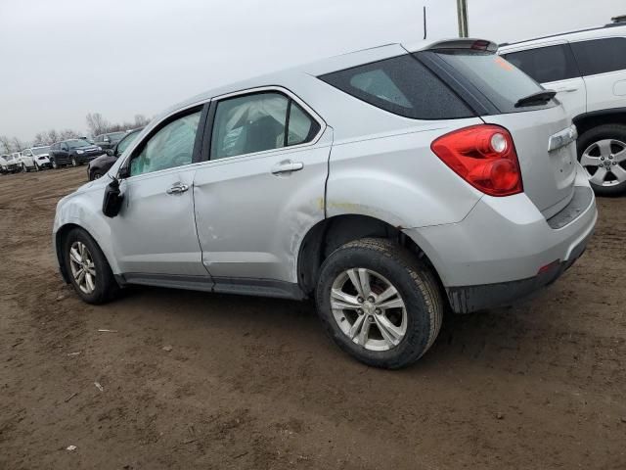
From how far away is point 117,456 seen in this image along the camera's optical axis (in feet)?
8.27

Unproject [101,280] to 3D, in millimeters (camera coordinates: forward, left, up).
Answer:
(4520, 1872, -402)

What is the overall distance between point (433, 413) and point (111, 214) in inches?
115

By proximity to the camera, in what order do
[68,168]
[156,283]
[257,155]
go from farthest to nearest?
1. [68,168]
2. [156,283]
3. [257,155]

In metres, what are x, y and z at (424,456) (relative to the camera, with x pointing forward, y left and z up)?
(2.27, -0.50, -0.98)

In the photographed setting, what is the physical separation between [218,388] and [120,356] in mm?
988

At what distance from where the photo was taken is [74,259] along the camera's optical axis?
4766 mm

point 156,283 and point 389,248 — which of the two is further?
point 156,283

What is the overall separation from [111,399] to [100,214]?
5.86 feet

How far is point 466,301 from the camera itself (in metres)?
2.60

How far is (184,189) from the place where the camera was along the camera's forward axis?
11.8 feet

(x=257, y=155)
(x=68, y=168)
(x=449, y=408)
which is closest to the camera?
(x=449, y=408)

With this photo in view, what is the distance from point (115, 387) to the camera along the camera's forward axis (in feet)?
10.5

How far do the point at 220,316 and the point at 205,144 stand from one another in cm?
141

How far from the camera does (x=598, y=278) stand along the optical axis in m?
3.93

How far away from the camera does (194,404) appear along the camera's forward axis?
2.90 metres

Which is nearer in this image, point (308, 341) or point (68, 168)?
point (308, 341)

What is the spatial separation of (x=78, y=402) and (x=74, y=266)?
6.79ft

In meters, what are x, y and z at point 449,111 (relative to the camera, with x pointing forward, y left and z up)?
(2.58, -0.69, 0.62)

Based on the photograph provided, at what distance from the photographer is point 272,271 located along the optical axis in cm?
327

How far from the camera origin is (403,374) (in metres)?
2.92

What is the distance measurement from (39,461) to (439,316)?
217 cm

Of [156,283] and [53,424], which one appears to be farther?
[156,283]
